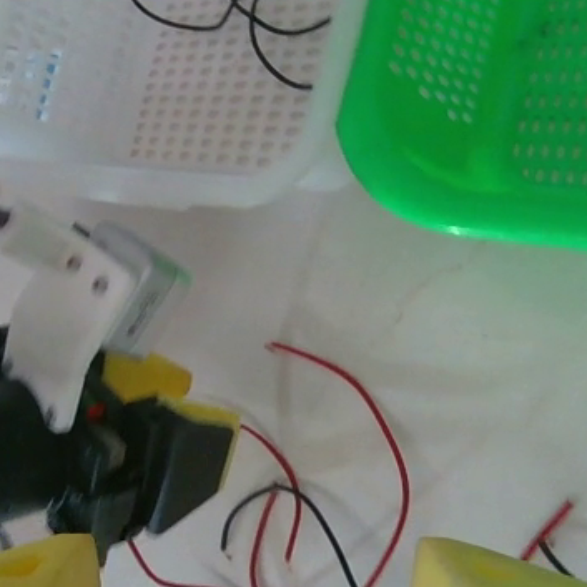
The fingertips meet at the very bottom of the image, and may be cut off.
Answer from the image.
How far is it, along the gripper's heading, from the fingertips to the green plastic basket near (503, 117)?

25.7cm

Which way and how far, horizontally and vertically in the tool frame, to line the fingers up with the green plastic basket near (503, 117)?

right: 11.9cm, up: 2.5cm

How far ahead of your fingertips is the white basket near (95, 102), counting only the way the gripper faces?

39.8cm

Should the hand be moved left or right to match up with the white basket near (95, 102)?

left

